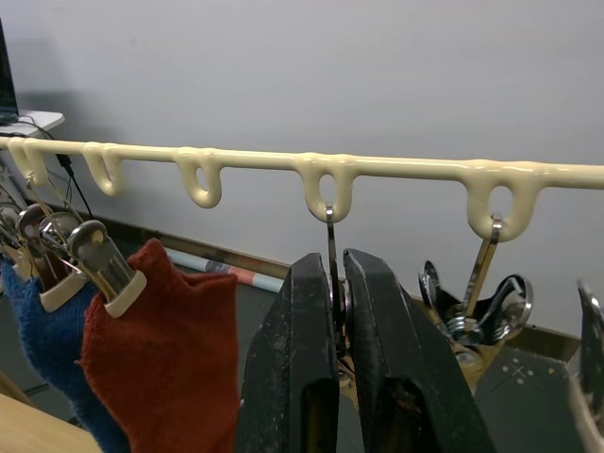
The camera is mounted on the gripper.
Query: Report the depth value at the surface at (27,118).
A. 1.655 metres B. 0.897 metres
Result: B
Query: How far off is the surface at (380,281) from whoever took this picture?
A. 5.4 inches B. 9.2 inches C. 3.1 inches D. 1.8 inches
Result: C
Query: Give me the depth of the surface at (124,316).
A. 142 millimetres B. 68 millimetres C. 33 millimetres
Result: A
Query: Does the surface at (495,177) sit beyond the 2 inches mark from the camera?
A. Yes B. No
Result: A
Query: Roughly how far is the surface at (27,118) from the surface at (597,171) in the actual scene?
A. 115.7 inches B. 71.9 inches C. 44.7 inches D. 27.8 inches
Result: C
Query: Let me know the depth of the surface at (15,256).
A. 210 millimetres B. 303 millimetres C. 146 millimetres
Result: C
